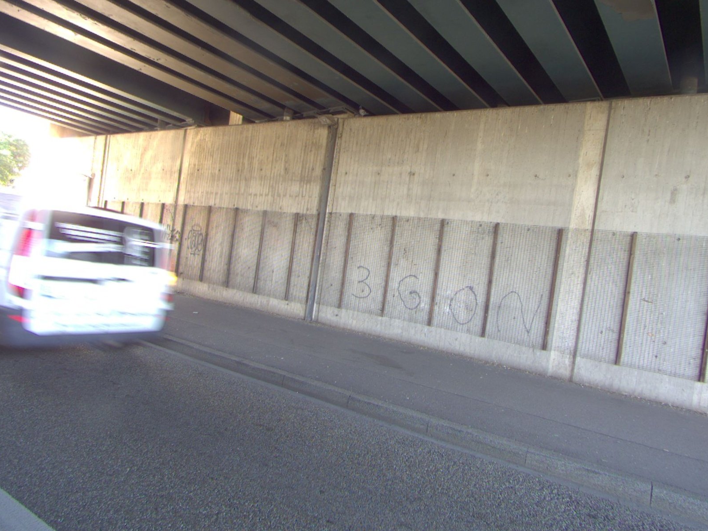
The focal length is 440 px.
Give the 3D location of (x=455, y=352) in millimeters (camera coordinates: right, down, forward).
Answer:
(1907, 1565, 8046)

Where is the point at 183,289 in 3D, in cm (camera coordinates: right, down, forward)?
(-223, 31, 579)

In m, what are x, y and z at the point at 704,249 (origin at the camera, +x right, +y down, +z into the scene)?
(5.08, -0.22, 6.19)

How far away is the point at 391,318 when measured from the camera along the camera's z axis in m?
8.80

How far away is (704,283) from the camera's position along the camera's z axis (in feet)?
20.1

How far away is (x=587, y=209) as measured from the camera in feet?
23.3

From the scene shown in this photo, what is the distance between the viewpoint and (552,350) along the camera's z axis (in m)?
7.16

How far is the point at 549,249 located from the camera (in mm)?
7311

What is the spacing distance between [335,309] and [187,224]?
564cm

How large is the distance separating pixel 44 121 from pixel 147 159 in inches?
244

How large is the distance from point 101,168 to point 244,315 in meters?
9.34

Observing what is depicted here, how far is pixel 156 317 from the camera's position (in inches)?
214

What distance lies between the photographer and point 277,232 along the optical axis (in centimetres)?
1071

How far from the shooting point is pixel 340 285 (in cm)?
961

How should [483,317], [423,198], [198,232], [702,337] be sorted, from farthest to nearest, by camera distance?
[198,232], [423,198], [483,317], [702,337]

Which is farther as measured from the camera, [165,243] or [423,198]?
[423,198]

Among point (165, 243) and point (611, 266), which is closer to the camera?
point (165, 243)

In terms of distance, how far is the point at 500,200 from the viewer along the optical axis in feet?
25.7

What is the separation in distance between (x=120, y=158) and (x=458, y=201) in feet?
38.9

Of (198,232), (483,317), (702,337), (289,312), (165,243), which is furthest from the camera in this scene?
(198,232)

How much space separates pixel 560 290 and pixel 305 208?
19.0ft

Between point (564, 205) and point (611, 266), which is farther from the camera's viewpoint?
point (564, 205)

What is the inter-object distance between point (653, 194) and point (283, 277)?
296 inches
